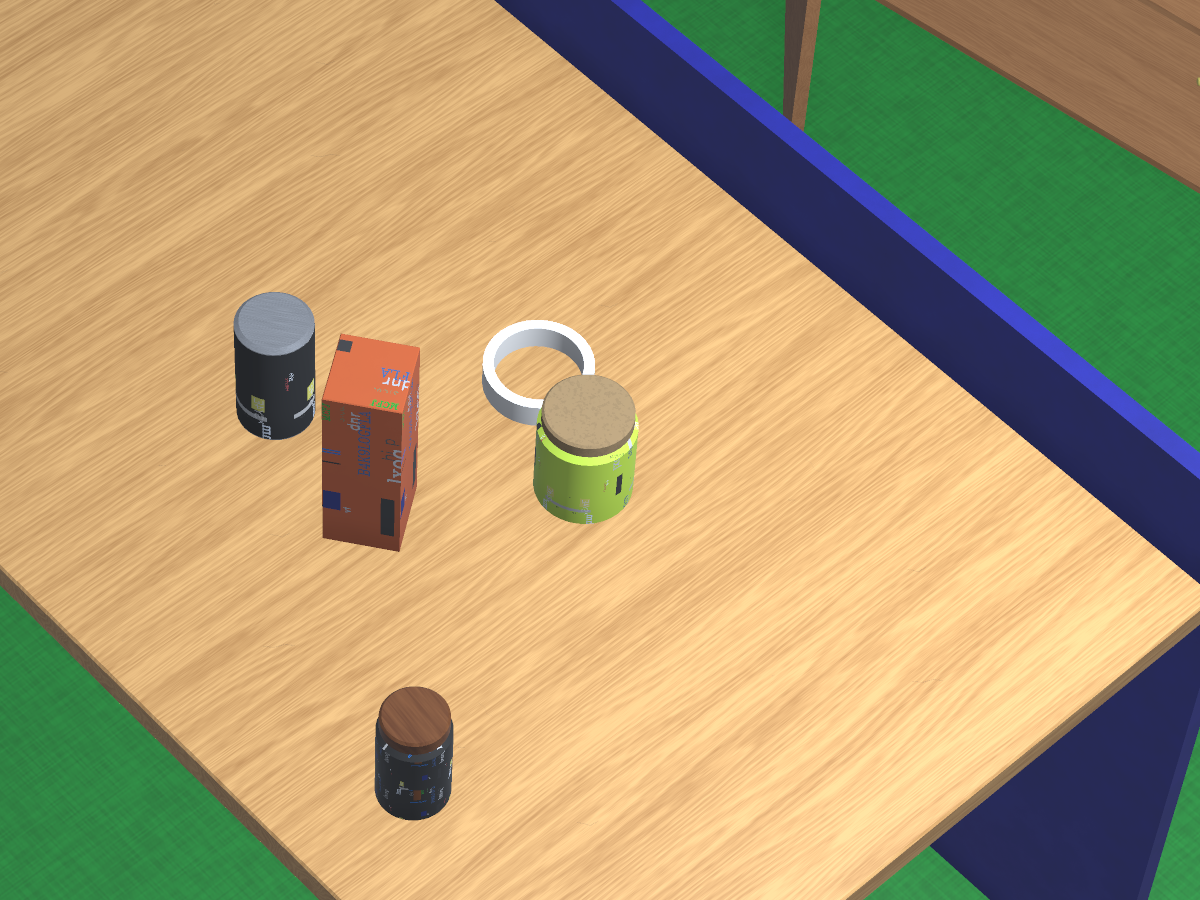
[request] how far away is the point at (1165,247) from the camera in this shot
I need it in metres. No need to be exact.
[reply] 4.5
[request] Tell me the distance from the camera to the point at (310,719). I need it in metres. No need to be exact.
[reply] 3.3
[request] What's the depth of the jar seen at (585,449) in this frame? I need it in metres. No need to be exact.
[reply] 3.3
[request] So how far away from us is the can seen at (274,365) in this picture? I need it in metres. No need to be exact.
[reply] 3.4
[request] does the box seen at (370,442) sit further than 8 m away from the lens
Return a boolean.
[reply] False
